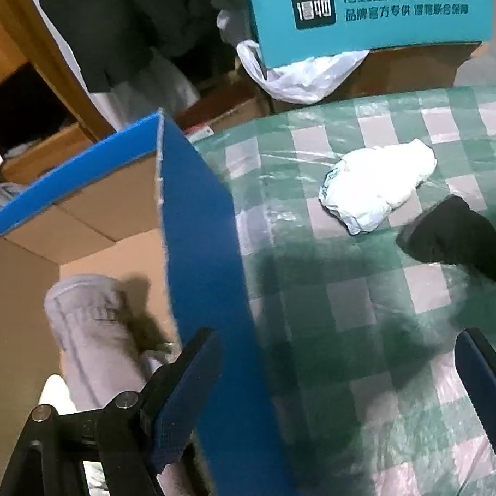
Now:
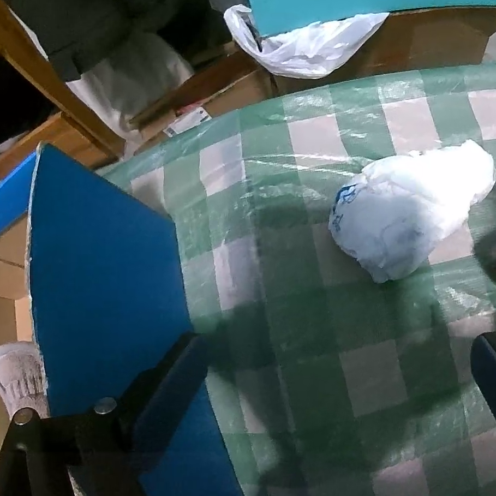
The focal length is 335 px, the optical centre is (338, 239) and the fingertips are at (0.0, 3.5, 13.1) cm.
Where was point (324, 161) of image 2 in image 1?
[317, 156]
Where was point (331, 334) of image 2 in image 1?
[320, 269]
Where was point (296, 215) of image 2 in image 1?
[296, 192]
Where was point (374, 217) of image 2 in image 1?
[349, 185]
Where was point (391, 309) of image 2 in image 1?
[362, 254]
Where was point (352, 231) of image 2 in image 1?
[335, 194]
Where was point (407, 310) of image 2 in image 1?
[374, 256]
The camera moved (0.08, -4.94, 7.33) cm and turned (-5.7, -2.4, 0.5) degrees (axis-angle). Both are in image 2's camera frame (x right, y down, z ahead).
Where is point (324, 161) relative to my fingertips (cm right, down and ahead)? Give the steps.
Match in image 1: (317, 156)
Lens distortion: small
Without the rotation = (317, 156) rotated by (5.7, 2.4, -0.5) degrees = (330, 120)
Parallax in y = 120 - 161 = -41 px
Pixels from centre = 120 - 239 = -119 px
Depth = (focal length * move down - pixels from centre * move ahead) / parallax = (335 * (-4.94) - (-119) * 7.33) / (-41) = (-1654.9 - (-872.27)) / (-41) = -782.63 / (-41) = 19.1 cm
Right of the camera = (x - centre x) * depth / focal length = (324 - 338) * 19.1 / 335 = -0.8 cm
Down from the camera = (y - centre y) * depth / focal length = (161 - 239) * 19.1 / 335 = -4.4 cm
Offset = (right, down, depth) - fingertips = (-0.8, -4.4, 19.1) - (0.0, 3.5, 13.1) = (-0.8, -7.9, 6.0) cm
Is that point where the fingertips would close? no
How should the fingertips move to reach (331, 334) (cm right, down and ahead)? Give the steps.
Match in image 1: (320, 269)
Lens distortion: small
Without the rotation = (320, 269) rotated by (5.7, 2.4, -0.5) degrees = (334, 236)
Parallax in y = 236 - 334 = -98 px
Pixels from centre = 236 - 239 = -3 px
Depth = (focal length * move down - pixels from centre * move ahead) / parallax = (335 * (-4.94) - (-3) * 7.33) / (-98) = (-1654.9 - (-21.99)) / (-98) = -1632.91 / (-98) = 16.7 cm
Right of the camera = (x - centre x) * depth / focal length = (331 - 338) * 16.7 / 335 = -0.3 cm
Down from the camera = (y - centre y) * depth / focal length = (334 - 239) * 16.7 / 335 = 4.7 cm
Offset = (right, down, depth) - fingertips = (-0.3, 4.7, 16.7) - (0.0, 3.5, 13.1) = (-0.3, 1.2, 3.6) cm
Is that point where the fingertips would close? no
